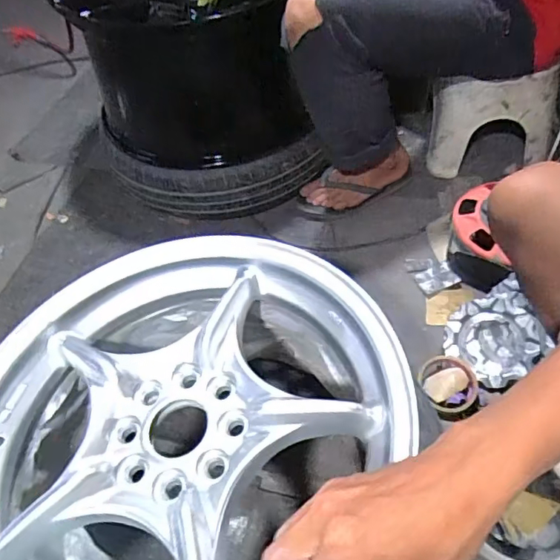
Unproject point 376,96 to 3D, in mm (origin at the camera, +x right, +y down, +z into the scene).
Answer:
(156, -296, 806)

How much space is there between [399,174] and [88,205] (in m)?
0.657

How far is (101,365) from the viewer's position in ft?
1.592

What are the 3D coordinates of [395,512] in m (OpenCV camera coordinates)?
(0.065, 0.130, 0.288)

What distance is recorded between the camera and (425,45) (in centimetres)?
77.2

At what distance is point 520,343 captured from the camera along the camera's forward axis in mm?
772

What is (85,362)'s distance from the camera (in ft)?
1.662

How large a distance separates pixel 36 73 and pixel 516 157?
4.086 feet

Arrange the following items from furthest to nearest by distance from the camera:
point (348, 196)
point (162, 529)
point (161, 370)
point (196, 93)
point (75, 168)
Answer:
point (75, 168), point (348, 196), point (196, 93), point (161, 370), point (162, 529)

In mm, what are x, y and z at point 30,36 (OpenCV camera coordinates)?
(-750, -734, 1533)

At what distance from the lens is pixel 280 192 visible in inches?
39.87

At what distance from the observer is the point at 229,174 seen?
957 millimetres

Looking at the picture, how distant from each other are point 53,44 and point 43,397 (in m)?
1.404

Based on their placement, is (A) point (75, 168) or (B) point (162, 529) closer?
(B) point (162, 529)

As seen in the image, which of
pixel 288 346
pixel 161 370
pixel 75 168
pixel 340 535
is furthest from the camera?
pixel 75 168

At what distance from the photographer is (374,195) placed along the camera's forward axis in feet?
3.394

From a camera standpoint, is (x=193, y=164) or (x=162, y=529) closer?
(x=162, y=529)

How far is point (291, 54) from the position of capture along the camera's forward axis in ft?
2.351

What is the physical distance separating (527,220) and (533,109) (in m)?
0.574

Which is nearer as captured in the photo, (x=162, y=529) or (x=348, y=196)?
(x=162, y=529)

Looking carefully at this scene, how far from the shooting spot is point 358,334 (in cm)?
47.9

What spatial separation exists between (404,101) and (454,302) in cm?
52.3

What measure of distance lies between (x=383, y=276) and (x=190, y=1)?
60.1 cm
